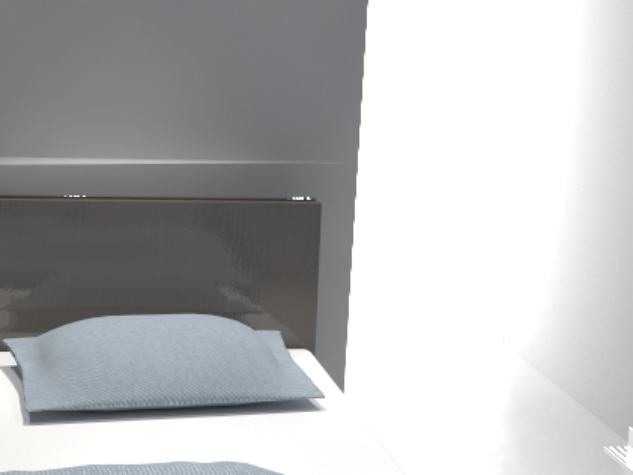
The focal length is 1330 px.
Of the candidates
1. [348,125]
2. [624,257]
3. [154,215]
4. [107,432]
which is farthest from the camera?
[624,257]

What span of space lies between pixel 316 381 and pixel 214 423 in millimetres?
423

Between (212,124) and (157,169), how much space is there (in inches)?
8.5

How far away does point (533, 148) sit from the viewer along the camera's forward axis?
509 cm

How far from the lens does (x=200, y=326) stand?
3.32 m

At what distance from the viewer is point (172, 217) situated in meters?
3.60

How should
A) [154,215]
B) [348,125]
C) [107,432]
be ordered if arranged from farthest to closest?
[348,125] → [154,215] → [107,432]

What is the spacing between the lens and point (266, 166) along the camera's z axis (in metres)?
3.83

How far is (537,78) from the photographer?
5044mm

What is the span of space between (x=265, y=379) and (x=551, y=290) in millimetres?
1987

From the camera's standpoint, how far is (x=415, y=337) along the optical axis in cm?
539

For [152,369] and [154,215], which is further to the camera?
[154,215]

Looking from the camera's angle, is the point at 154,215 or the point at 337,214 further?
the point at 337,214

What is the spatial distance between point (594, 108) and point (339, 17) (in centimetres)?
119

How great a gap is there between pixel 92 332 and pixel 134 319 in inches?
5.0

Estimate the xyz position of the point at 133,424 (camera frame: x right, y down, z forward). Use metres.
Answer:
(-0.42, 0.43, 3.07)

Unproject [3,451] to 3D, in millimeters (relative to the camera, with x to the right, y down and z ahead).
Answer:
(-672, 460, 2857)

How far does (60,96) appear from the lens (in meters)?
3.67

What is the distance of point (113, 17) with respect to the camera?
366 cm

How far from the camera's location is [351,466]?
2.93 meters

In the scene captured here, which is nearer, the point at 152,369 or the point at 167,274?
the point at 152,369

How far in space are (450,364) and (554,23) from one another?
1.32 metres

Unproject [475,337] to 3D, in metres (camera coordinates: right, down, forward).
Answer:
(0.63, 0.39, 5.45)
